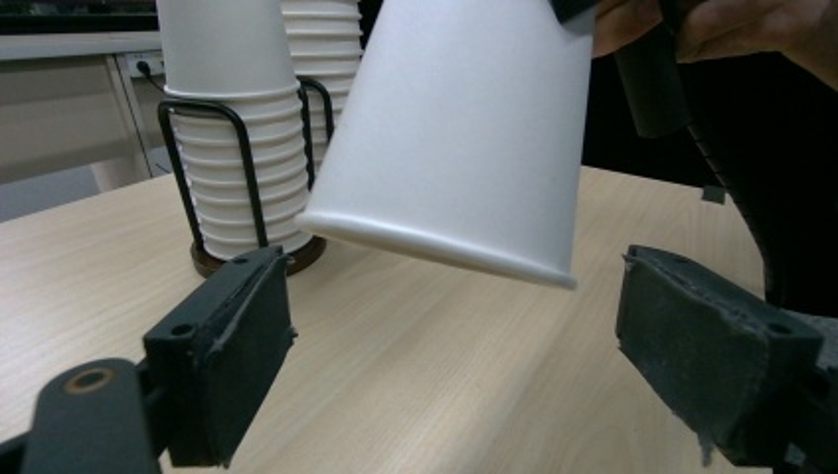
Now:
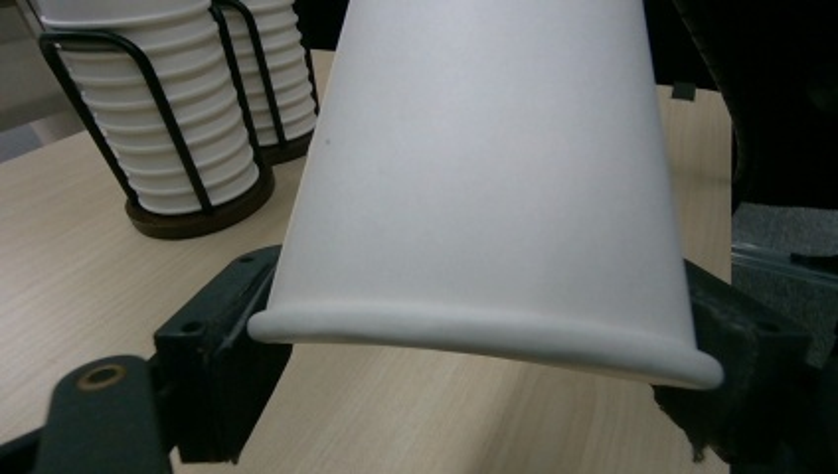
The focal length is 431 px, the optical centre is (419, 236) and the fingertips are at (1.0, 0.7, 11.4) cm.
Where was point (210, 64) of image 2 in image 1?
[291, 134]
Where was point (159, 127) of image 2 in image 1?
[240, 183]
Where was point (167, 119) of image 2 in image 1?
[249, 177]
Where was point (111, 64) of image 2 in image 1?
[213, 128]
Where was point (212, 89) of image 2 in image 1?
[290, 155]
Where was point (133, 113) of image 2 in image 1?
[221, 170]
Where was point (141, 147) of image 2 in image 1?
[220, 199]
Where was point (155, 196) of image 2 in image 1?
[220, 243]
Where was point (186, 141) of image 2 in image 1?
[261, 197]
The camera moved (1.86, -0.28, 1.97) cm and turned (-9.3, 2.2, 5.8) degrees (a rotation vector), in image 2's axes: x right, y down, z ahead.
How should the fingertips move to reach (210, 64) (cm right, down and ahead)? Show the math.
In image 1: (291, 134)
Lens distortion: small
With the camera's turn undone = (291, 134) rotated by (9.3, -2.2, -5.8) degrees = (252, 70)
Parallax in x = 252 - 210 = 42 px
Pixels from centre = 252 - 419 = -167 px
Depth = (focal length * move right - pixels from centre * move ahead) / parallax = (431 * 1.86 - (-167) * 1.97) / 42 = (801.66 - (-328.99)) / 42 = 1130.65 / 42 = 26.9 cm
Right of the camera ≈ -13.2 cm
Down from the camera ≈ -10.9 cm
Offset = (right, down, depth) - fingertips = (-13.2, -10.9, 26.9) - (1.0, 0.7, 11.4) = (-14.2, -11.6, 15.5) cm
Between the fingers? no
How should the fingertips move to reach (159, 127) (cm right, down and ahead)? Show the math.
In image 1: (240, 183)
Lens distortion: small
With the camera's turn undone = (240, 183) rotated by (9.3, -2.2, -5.8) degrees = (206, 129)
Parallax in x = 206 - 159 = 47 px
Pixels from centre = 206 - 419 = -213 px
Depth = (focal length * move right - pixels from centre * move ahead) / parallax = (431 * 1.86 - (-213) * 1.97) / 47 = (801.66 - (-419.61)) / 47 = 1221.27 / 47 = 26.0 cm
Right of the camera ≈ -15.9 cm
Down from the camera ≈ -6.7 cm
Offset = (right, down, depth) - fingertips = (-15.9, -6.7, 26.0) - (1.0, 0.7, 11.4) = (-16.9, -7.4, 14.6) cm
Between the fingers? no
